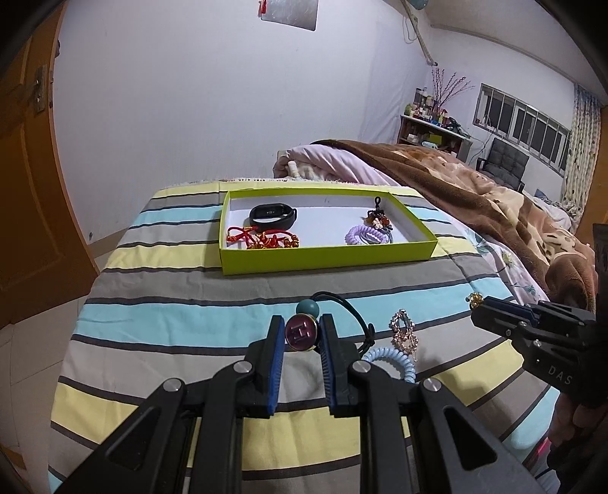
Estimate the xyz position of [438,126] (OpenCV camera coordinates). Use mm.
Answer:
(1373, -1339, 1739)

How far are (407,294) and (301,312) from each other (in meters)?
0.170

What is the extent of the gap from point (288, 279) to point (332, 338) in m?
0.157

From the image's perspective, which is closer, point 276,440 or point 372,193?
point 276,440

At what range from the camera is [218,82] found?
2.904 feet

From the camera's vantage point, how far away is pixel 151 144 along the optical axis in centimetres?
87.7

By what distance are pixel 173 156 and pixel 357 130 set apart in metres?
1.440

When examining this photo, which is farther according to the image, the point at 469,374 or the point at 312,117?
the point at 312,117

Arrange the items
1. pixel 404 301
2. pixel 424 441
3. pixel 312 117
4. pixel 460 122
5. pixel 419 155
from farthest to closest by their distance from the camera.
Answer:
pixel 460 122 → pixel 312 117 → pixel 419 155 → pixel 404 301 → pixel 424 441

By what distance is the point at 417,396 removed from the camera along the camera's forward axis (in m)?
0.061

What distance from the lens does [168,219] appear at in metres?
0.317

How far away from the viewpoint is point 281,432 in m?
0.132

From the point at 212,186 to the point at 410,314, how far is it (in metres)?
0.398

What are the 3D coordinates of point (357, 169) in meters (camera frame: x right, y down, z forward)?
(0.164, -0.266, 0.624)

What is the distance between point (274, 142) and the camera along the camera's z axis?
4.351ft

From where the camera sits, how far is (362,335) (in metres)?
0.202

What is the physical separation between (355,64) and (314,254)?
72.26 inches

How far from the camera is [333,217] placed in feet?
1.168

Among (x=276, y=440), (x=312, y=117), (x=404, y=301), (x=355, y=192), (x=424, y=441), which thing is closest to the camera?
(x=424, y=441)

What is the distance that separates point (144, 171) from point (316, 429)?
4.152ft

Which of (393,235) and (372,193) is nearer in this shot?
(393,235)

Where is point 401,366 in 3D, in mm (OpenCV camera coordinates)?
(89, 92, 178)

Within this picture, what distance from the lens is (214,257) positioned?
0.264m
